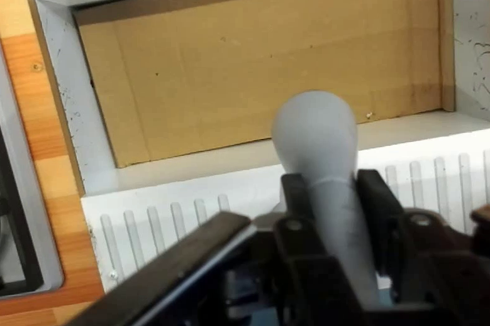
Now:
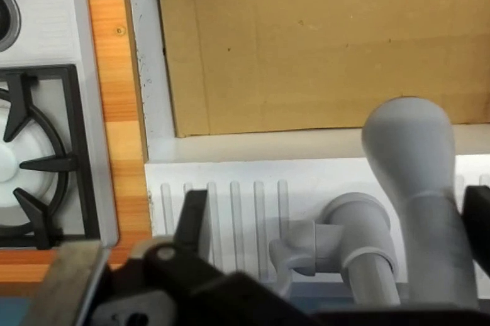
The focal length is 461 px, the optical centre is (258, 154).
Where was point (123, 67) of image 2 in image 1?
[45, 103]
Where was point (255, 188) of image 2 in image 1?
[196, 207]
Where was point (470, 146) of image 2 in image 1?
[398, 137]
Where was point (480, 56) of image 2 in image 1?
[398, 51]
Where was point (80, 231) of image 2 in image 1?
[20, 277]
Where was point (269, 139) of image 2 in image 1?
[209, 157]
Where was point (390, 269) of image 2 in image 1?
hidden
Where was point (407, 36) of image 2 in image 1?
[327, 40]
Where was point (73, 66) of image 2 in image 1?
out of view
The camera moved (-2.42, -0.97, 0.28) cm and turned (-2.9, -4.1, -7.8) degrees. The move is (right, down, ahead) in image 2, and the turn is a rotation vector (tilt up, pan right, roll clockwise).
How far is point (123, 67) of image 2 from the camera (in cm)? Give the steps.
Match in image 1: (45, 103)
Lens distortion: small
With the camera's turn undone = (45, 103) rotated by (2.9, 4.1, 7.8) degrees = (92, 55)
Disparity in x = 92 − 123 = -31 px
Pixels from centre = 92 − 258 = -166 px
Depth = (focal length × move right − pixels from centre × move ahead) ÷ disparity = (461 × (-2.42) − (-166) × 0.28) ÷ (-31) = (-1115.62 − (-46.48)) ÷ (-31) = -1069.14 ÷ (-31) = 34.5 cm
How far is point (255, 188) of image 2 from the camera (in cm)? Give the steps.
Match in image 1: (196, 207)
Lens distortion: small
With the camera's turn undone = (196, 207) rotated by (2.9, 4.1, 7.8) degrees = (224, 177)
Disparity in x = 224 − 255 = -31 px
Pixels from centre = 224 − 258 = -34 px
Depth = (focal length × move right − pixels from centre × move ahead) ÷ disparity = (461 × (-2.42) − (-34) × 0.28) ÷ (-31) = (-1115.62 − (-9.52)) ÷ (-31) = -1106.1 ÷ (-31) = 35.7 cm
